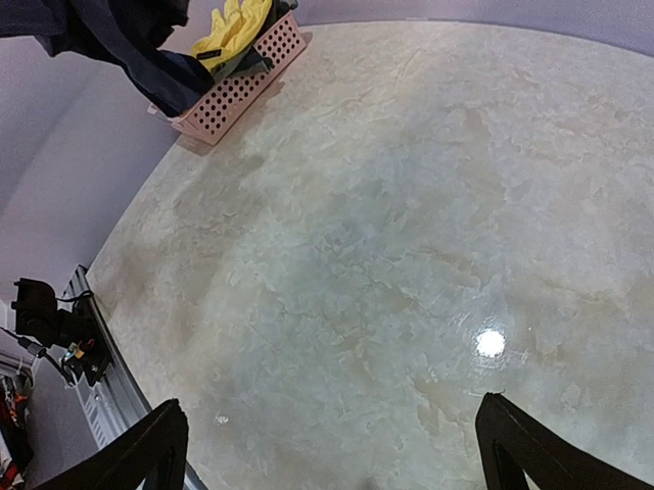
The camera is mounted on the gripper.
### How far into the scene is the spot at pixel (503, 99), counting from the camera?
34.4 centimetres

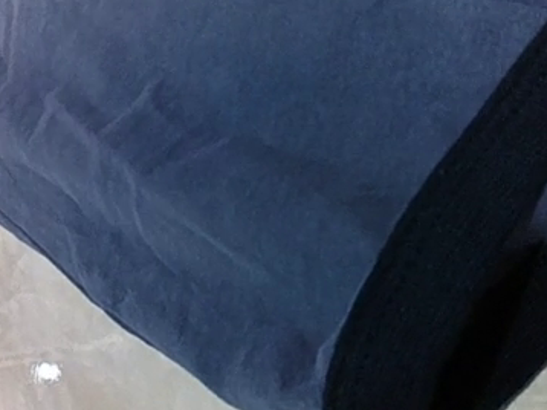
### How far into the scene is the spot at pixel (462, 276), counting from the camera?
6.9 centimetres

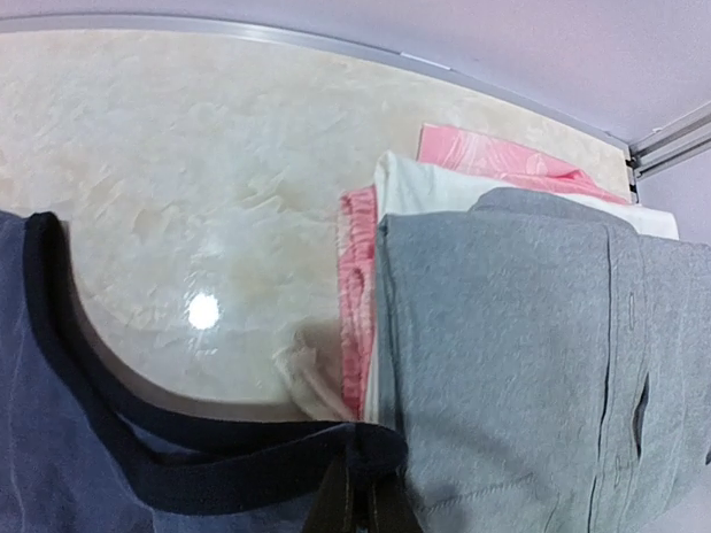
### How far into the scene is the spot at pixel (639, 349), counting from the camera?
17.0 centimetres

